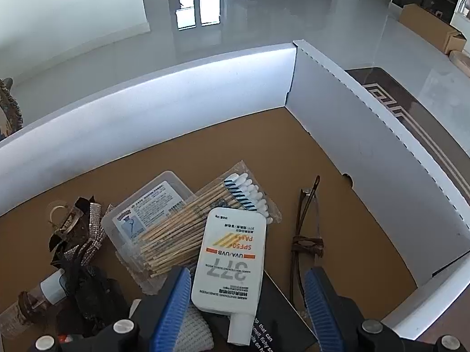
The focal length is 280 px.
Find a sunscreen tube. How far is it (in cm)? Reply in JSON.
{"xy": [229, 267], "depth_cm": 19.4}
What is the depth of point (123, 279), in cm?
23.6
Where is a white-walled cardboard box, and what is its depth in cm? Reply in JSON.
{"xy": [376, 104], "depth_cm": 23.3}
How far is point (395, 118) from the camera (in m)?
0.227
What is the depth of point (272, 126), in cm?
33.8
